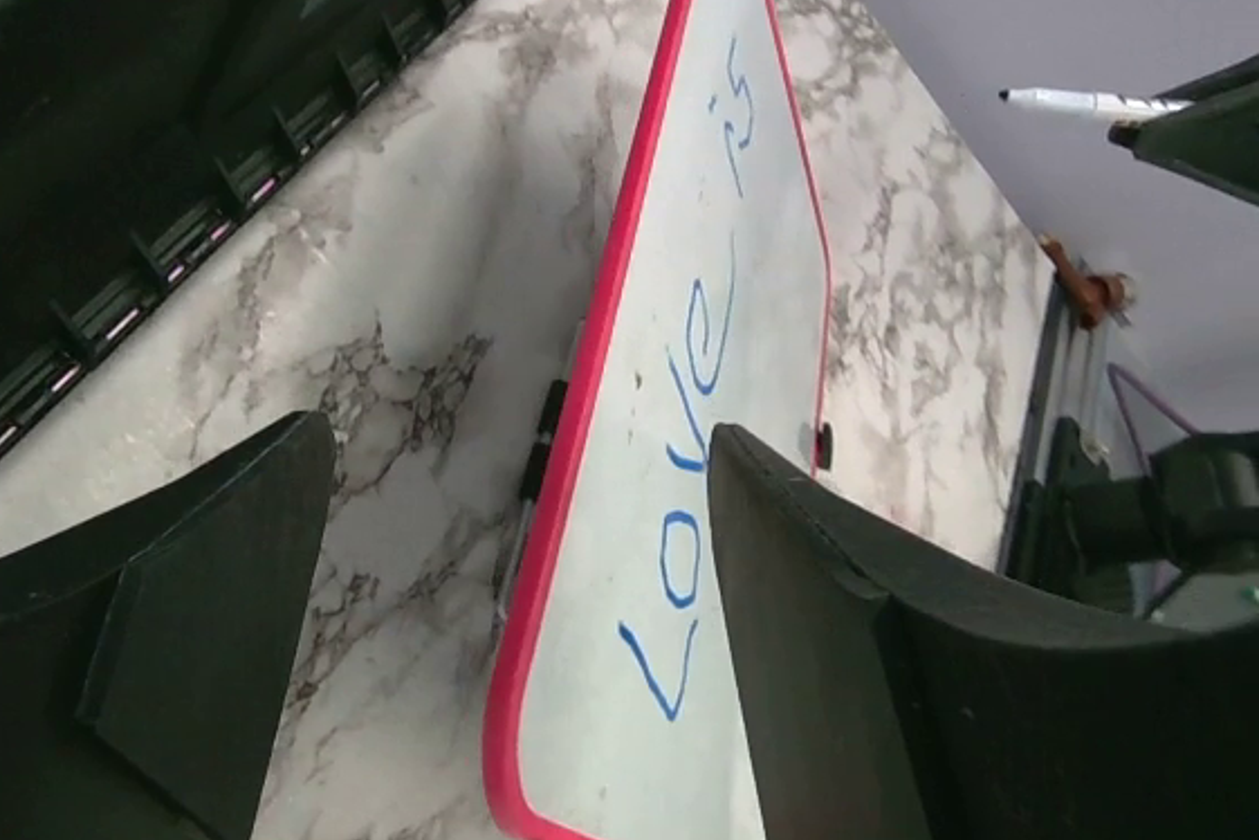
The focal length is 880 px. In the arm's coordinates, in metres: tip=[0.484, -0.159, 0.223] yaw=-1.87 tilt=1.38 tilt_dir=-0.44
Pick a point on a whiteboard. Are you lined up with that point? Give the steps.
Whiteboard: pixel (613, 751)
Where the gripper would land if lowered straight down: (200, 610)
Offset right in the picture ≈ 0.072 m
Offset up in the picture ≈ -0.045 m
Picture right, in the arm's axes = (cos(yaw), sin(yaw)) = (cos(-1.87), sin(-1.87)) = (-0.295, -0.956)
Picture up, in the arm's axes = (-sin(yaw), cos(yaw)) = (0.956, -0.295)
Move = offset right × picture right + offset up × picture up = 0.072 × (-0.295, -0.956) + (-0.045) × (0.956, -0.295) = (-0.064, -0.056) m
Target = tip + move = (0.484, -0.159) + (-0.064, -0.056) = (0.420, -0.215) m
Distance to move = √((-0.064)² + (-0.056)²) = 0.085 m
Lined up (within 0.02 m)? 0.085 ≥ 0.02, so no
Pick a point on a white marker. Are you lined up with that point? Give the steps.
White marker: pixel (1103, 106)
Where the gripper would land if lowered straight down: (200, 610)
Offset right in the picture ≈ 0.214 m
Offset up in the picture ≈ 0.152 m
Picture right, in the arm's axes = (cos(yaw), sin(yaw)) = (cos(-1.87), sin(-1.87)) = (-0.295, -0.956)
Picture up, in the arm's axes = (-sin(yaw), cos(yaw)) = (0.956, -0.295)
Move = offset right × picture right + offset up × picture up = 0.214 × (-0.295, -0.956) + 0.152 × (0.956, -0.295) = (0.082, -0.249) m
Target = tip + move = (0.484, -0.159) + (0.082, -0.249) = (0.566, -0.408) m
Distance to move = √(0.082² + (-0.249)²) = 0.262 m
Lined up (within 0.02 m)? 0.262 ≥ 0.02, so no
